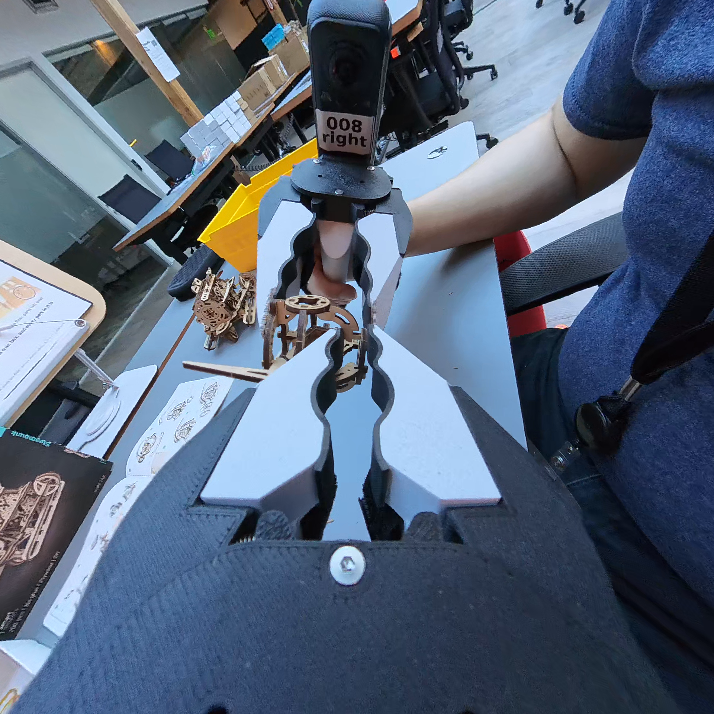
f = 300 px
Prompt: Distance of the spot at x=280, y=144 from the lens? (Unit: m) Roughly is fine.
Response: around 4.01m

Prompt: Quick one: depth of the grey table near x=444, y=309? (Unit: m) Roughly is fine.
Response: around 0.31m

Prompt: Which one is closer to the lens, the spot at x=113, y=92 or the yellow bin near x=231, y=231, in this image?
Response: the yellow bin near x=231, y=231

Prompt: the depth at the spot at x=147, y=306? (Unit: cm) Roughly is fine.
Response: around 388cm

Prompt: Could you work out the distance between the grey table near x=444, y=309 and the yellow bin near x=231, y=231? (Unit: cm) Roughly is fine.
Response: around 43cm

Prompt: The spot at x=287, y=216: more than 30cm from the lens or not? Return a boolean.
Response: false

